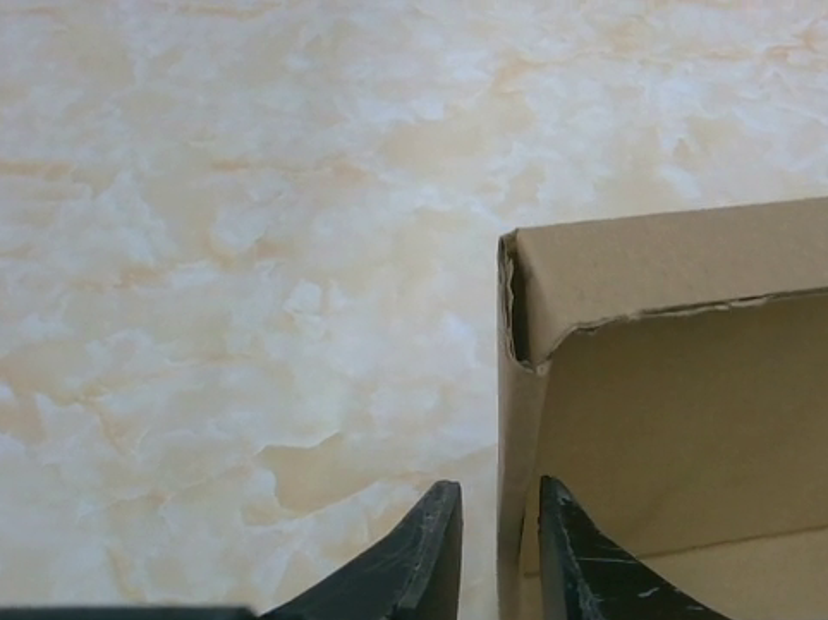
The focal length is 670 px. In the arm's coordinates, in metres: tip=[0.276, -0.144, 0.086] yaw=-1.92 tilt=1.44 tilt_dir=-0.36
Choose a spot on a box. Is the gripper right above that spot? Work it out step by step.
Box: at (780, 392)
Going straight down, the gripper lands at: (497, 496)
Error right in the picture: about 0.067 m
Error up in the picture: about 0.026 m
Picture right, in the arm's axes = (cos(yaw), sin(yaw)) = (cos(-1.92), sin(-1.92)) = (-0.342, -0.940)
Picture up, in the arm's axes = (-sin(yaw), cos(yaw)) = (0.940, -0.342)
Move = error right * picture right + error up * picture up = 0.067 * (-0.342, -0.940) + 0.026 * (0.940, -0.342) = (0.002, -0.072) m
New position = tip + move = (0.276, -0.144) + (0.002, -0.072) = (0.278, -0.216) m
Length of the move = sqrt(0.002^2 + (-0.072)^2) = 0.072 m
Lined up (within 0.02 m)? 0.072 >= 0.02, so no
